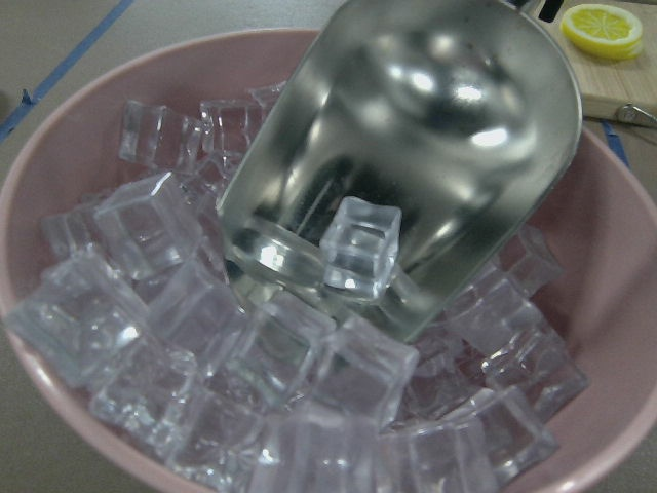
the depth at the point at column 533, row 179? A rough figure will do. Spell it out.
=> One hundred seventy-six millimetres.
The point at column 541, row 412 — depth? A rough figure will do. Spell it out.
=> One hundred fifty-four millimetres.
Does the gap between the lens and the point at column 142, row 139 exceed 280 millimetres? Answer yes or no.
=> No.
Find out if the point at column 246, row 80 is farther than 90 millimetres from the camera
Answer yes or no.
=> Yes.
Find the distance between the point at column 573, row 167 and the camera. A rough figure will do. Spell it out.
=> One hundred eighty-six millimetres.
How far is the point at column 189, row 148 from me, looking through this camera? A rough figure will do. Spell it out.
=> Two hundred eleven millimetres.
